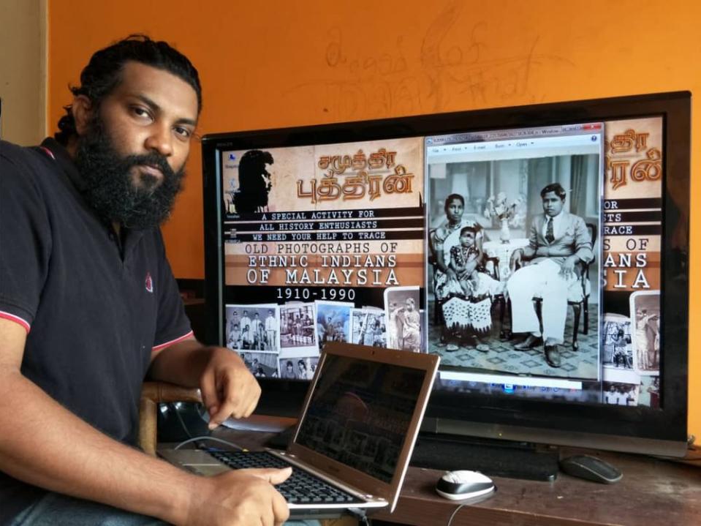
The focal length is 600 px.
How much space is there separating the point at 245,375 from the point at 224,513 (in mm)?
355

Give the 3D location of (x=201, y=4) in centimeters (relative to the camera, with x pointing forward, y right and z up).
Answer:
(179, -44, 77)

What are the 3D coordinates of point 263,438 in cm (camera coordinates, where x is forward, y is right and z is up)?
(128, -19, -37)

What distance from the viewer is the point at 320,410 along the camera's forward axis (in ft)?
3.41

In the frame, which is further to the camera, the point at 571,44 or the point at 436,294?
the point at 571,44

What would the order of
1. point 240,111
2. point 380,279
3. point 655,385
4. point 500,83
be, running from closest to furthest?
point 655,385 < point 380,279 < point 500,83 < point 240,111

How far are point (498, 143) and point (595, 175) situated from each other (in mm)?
184

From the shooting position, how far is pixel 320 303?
1280 mm

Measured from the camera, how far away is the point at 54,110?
6.67ft

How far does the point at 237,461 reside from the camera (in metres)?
1.02

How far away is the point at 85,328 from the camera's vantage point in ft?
3.19

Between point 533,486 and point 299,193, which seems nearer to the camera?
point 533,486

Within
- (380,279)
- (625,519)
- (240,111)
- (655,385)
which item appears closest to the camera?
(625,519)

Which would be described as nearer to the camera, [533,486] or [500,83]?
[533,486]

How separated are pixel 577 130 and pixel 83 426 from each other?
3.05 feet

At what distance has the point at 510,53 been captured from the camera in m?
1.44

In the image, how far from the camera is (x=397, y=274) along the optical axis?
1.21 metres

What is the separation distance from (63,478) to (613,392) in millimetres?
890

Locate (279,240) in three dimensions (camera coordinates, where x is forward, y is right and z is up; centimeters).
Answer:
(132, -16, 5)

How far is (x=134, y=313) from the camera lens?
1.13m

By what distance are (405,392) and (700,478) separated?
0.56 meters

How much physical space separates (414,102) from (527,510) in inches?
40.1

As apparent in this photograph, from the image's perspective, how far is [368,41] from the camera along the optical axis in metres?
1.58
